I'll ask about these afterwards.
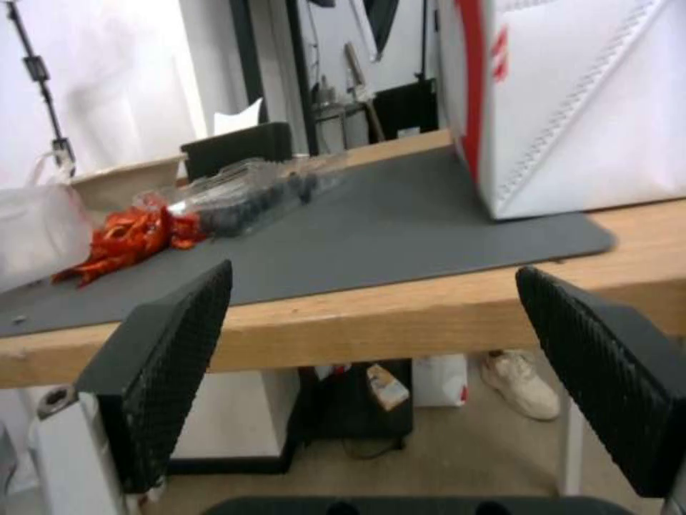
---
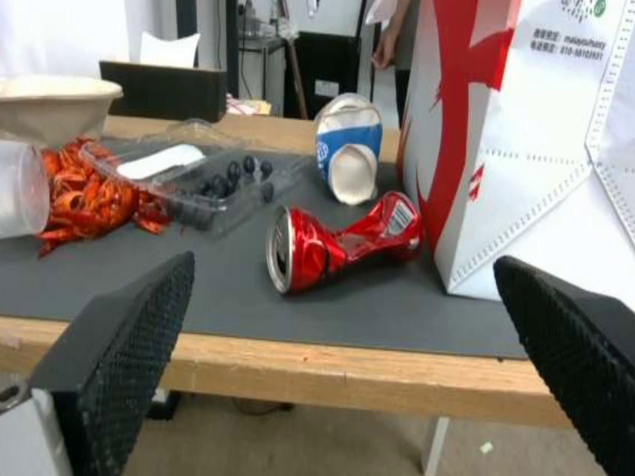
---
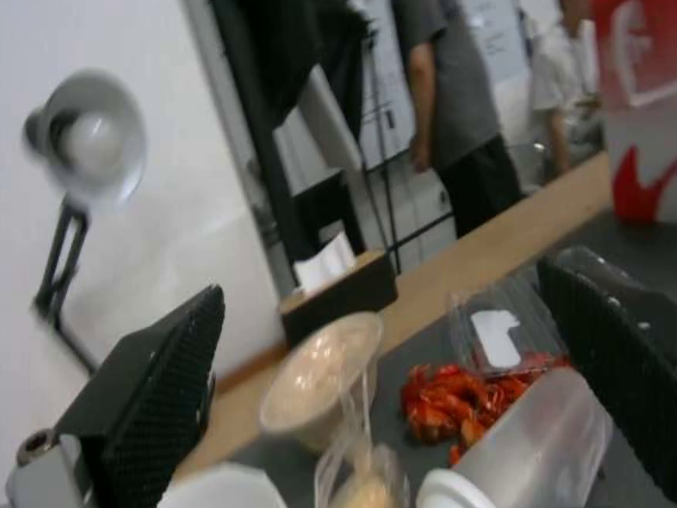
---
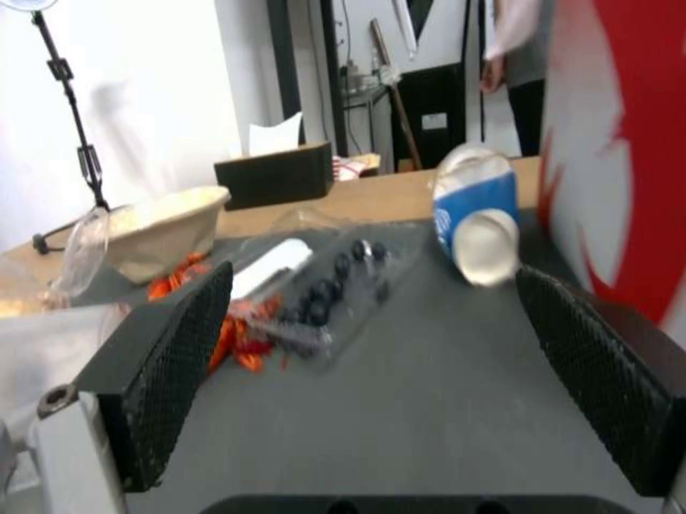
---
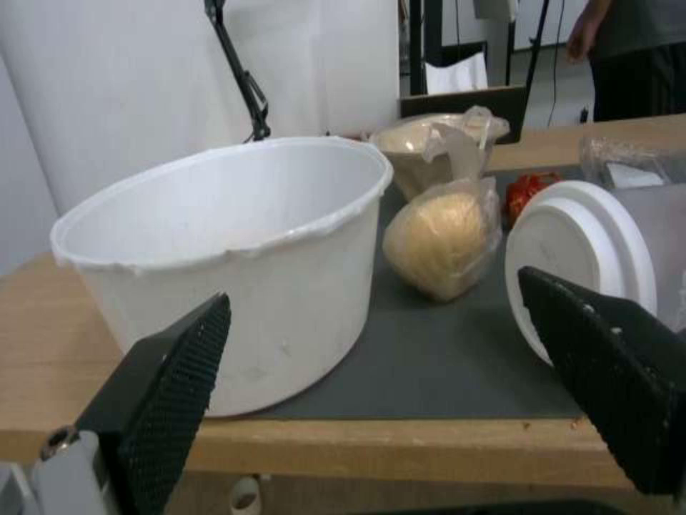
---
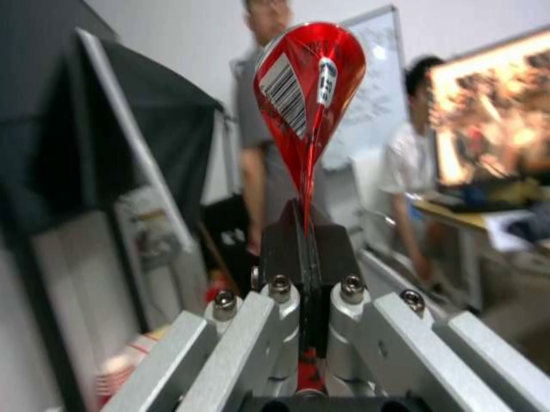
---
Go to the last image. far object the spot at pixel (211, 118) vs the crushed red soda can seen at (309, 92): The spot at pixel (211, 118).
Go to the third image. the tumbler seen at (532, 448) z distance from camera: 9.2 in.
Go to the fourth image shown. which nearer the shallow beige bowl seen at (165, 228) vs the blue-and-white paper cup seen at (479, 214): The blue-and-white paper cup.
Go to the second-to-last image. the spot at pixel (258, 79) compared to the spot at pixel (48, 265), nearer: The spot at pixel (48, 265).
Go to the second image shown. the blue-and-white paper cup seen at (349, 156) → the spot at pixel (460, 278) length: 7.6 in.
